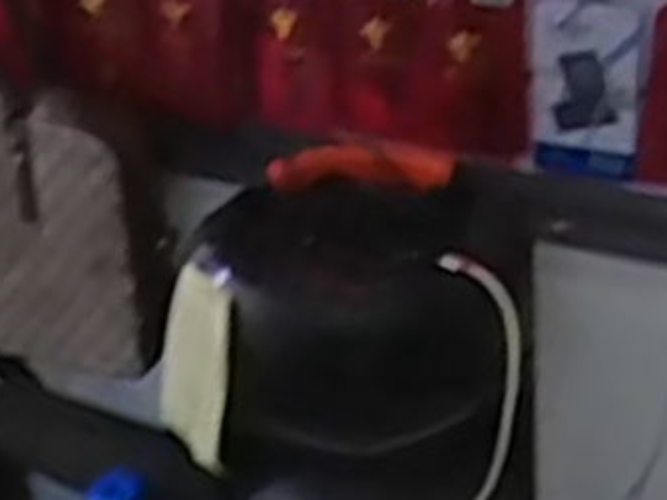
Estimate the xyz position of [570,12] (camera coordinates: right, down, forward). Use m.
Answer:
(0.190, -0.191, 1.086)

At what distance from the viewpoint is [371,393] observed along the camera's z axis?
1.010 m

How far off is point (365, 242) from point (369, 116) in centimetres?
13.7

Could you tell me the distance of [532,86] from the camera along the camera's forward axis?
1.131 m

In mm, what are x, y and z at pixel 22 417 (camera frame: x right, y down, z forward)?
(-329, 177, 1554)

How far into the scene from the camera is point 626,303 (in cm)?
121.8

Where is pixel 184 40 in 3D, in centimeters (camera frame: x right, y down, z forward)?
(-12.8, -18.1, 119.7)

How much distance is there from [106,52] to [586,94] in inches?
16.49

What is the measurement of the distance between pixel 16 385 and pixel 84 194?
0.396 metres

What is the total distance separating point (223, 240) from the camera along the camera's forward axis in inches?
42.28

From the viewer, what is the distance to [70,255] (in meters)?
1.278

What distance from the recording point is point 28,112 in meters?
1.245

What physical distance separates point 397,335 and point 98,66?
1.323 feet

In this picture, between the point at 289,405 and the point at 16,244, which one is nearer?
the point at 289,405

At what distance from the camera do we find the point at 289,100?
3.935 ft

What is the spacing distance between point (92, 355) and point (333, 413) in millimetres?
394

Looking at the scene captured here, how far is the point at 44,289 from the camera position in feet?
4.259

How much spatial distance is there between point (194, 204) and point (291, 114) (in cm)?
20.4

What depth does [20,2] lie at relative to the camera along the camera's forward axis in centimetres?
121.1

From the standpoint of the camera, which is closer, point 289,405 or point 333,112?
point 289,405
